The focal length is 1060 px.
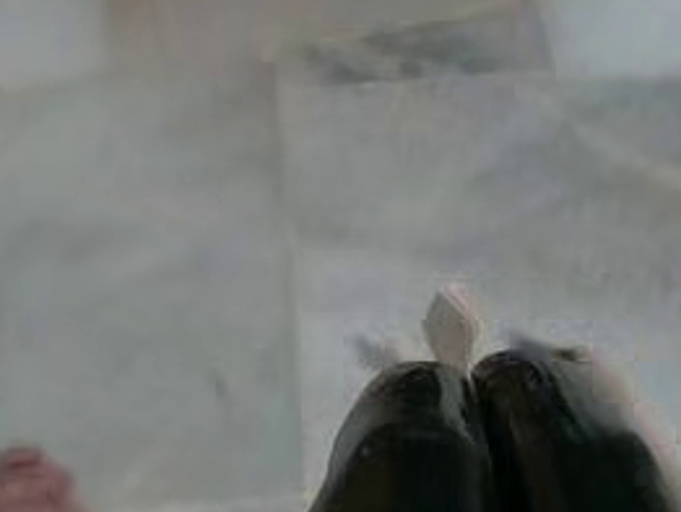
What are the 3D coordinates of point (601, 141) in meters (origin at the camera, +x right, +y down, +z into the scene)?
(0.184, -0.080, 0.740)

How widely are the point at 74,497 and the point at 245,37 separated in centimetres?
37.2

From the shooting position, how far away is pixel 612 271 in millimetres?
709

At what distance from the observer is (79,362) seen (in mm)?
789

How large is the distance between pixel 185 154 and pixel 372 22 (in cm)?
17.5

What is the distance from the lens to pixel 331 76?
81.1cm

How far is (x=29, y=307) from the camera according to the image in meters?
0.81

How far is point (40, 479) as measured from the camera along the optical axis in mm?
745

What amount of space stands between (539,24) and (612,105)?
0.283ft

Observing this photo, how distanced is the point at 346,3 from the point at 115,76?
19.2cm

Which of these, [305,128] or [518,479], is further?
[305,128]

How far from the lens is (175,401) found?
757 mm

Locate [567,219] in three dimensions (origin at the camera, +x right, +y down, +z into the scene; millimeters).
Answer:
(157, -25, 728)

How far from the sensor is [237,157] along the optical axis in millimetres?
807

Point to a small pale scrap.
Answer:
[456, 326]

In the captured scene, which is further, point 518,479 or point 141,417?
point 141,417

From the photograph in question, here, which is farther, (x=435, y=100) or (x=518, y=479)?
(x=435, y=100)

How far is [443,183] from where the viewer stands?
759 millimetres
